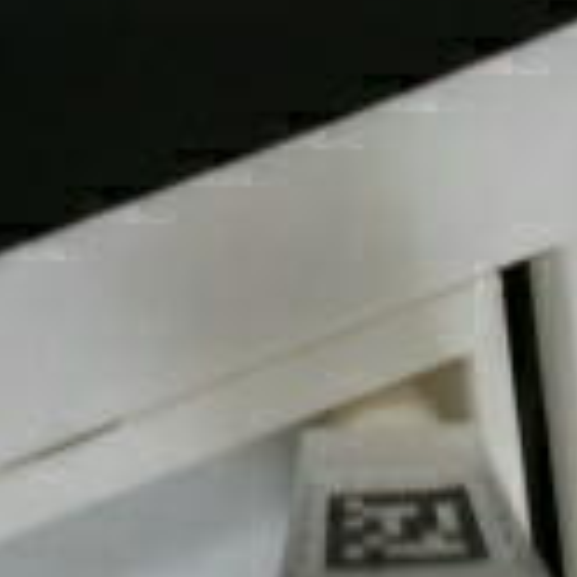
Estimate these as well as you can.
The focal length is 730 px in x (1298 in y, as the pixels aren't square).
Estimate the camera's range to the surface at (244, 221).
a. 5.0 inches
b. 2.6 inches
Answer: a.
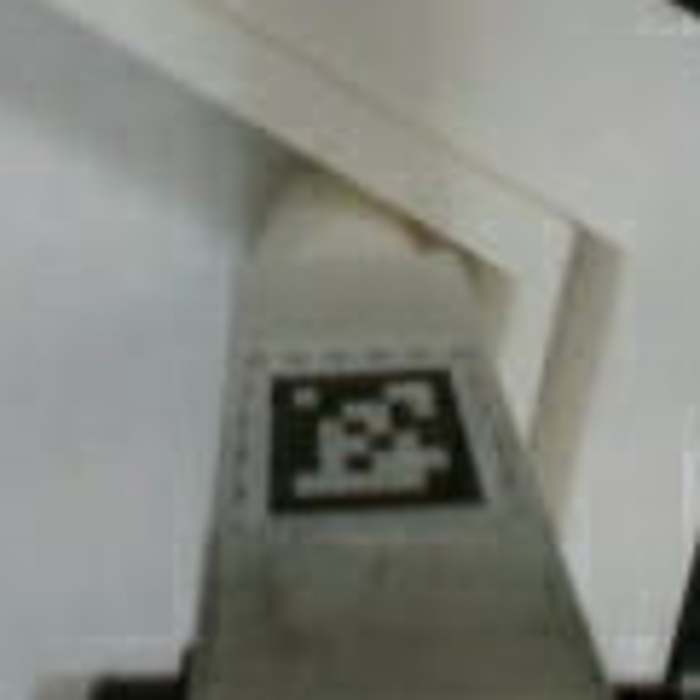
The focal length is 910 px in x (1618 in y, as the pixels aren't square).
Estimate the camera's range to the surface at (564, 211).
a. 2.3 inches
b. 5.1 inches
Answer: b.
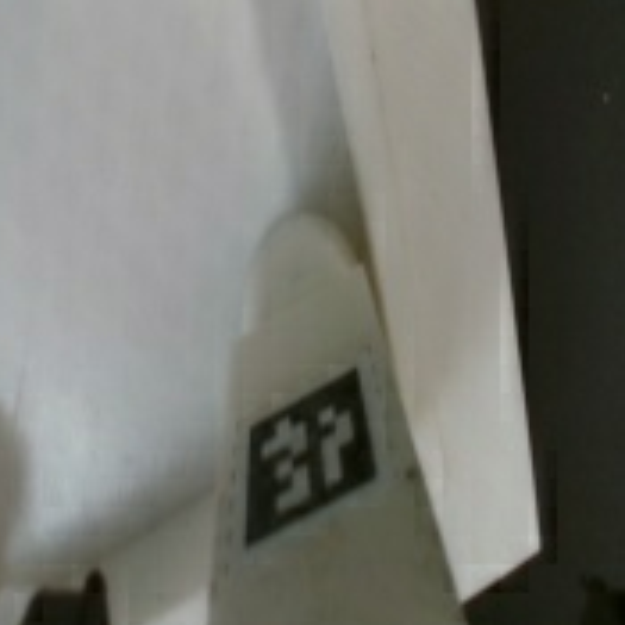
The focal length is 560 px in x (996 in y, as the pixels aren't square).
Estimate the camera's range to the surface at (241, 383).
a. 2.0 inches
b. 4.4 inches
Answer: b.
